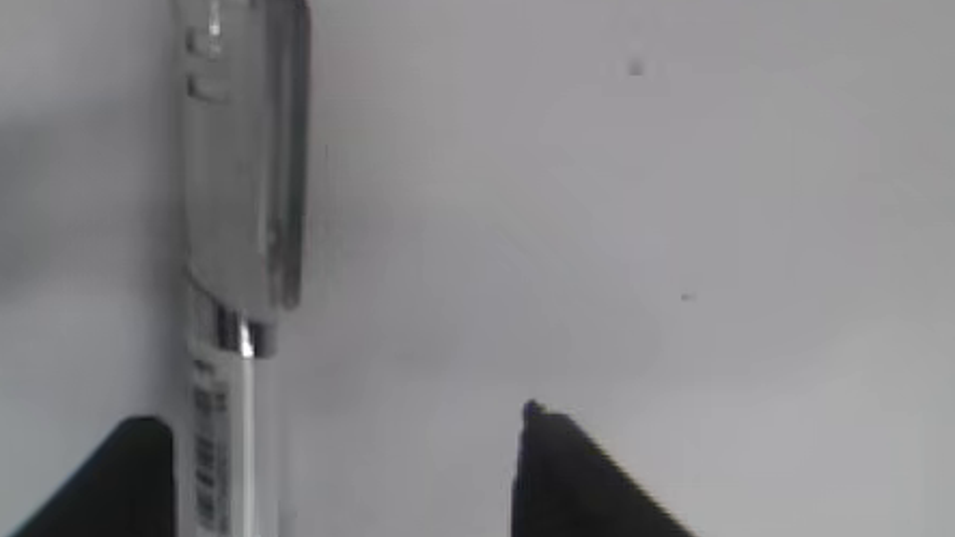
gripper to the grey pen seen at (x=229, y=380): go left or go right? Left
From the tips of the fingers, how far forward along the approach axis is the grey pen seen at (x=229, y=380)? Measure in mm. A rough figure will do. 16mm
